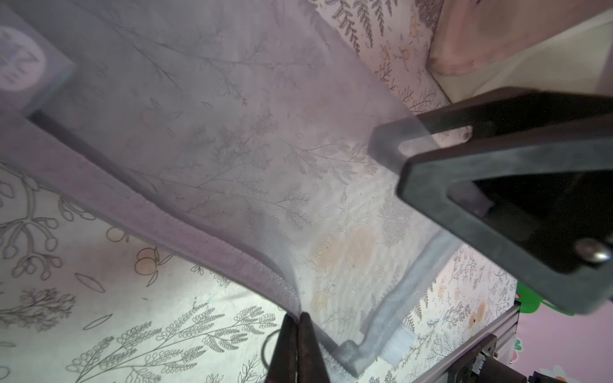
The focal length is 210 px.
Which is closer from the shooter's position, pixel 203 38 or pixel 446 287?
pixel 203 38

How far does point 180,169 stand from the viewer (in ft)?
0.37

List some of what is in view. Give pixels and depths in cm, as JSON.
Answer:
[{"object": "pencil pouch", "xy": [232, 149], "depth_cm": 12.6}, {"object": "table", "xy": [99, 298], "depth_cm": 10.0}]

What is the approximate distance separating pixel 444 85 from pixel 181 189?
0.902 feet

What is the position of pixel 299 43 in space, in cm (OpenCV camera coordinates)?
(0.0, -9.6, 14.2)

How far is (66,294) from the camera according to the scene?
0.09m

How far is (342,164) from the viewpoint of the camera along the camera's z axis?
0.17 m

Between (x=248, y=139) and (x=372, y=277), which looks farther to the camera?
(x=372, y=277)

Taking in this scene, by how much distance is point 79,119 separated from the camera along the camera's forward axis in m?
0.09

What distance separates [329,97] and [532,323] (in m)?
0.73

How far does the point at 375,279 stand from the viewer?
20.8cm

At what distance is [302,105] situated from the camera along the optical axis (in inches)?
5.81

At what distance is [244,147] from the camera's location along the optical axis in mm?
129

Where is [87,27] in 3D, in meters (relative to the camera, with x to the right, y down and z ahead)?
(-0.088, -0.067, 0.090)

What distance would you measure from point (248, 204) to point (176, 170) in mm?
43

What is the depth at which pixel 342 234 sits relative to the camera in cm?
17.8

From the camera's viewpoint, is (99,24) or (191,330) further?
(191,330)

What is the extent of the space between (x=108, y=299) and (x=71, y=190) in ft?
0.16
